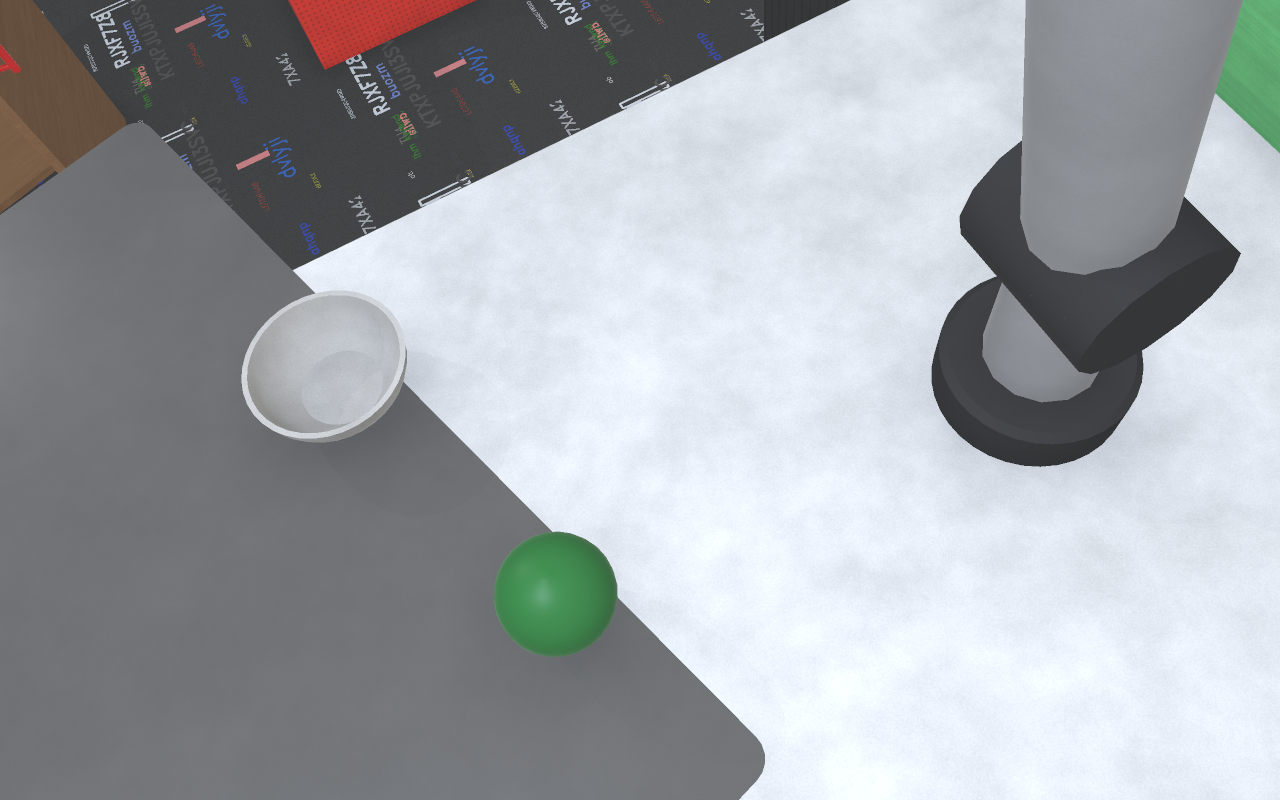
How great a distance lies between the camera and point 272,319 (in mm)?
578

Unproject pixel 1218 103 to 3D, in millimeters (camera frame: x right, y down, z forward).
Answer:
(329, -168, 617)

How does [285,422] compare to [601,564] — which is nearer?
[601,564]

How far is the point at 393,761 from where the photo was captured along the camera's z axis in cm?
50.2

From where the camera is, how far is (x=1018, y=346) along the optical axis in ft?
1.584

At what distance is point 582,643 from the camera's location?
1.587 feet

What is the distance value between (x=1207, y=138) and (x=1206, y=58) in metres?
0.359

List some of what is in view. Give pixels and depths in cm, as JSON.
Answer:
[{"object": "bowl", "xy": [325, 366], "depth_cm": 59.5}]

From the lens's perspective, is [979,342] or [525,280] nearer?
[979,342]

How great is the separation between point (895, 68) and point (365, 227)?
1.319m

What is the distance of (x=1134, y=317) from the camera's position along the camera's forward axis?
0.413m

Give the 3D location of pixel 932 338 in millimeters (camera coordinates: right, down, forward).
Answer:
(153, -32, 570)

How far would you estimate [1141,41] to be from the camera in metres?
0.280

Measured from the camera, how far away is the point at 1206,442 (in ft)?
1.738

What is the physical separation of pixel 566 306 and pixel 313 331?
0.455 feet

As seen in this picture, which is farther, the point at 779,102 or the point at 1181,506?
the point at 779,102

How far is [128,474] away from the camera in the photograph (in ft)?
1.912

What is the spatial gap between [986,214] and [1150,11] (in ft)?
0.561
